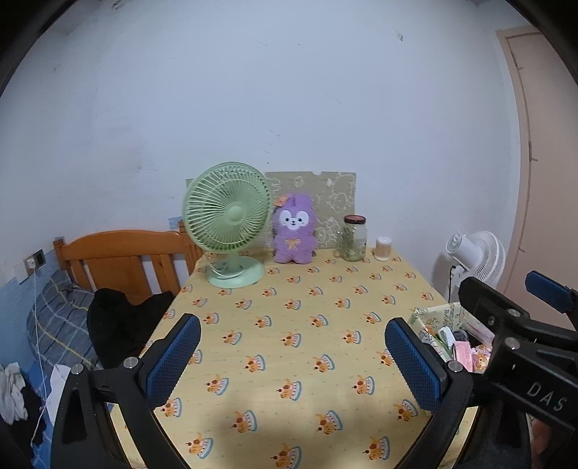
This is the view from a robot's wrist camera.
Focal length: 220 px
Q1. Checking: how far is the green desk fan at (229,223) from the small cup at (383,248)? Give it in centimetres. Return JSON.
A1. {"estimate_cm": 50.0}

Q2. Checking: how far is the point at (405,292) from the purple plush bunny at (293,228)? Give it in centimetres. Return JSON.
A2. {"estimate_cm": 38.0}

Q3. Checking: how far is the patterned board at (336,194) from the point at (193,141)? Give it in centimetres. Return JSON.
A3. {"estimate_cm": 53.8}

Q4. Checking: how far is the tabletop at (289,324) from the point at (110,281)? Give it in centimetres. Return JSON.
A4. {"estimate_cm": 91.3}

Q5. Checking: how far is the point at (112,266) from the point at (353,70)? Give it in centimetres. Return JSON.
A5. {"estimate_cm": 126.4}

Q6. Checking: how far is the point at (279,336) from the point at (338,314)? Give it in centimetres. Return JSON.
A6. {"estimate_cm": 14.2}

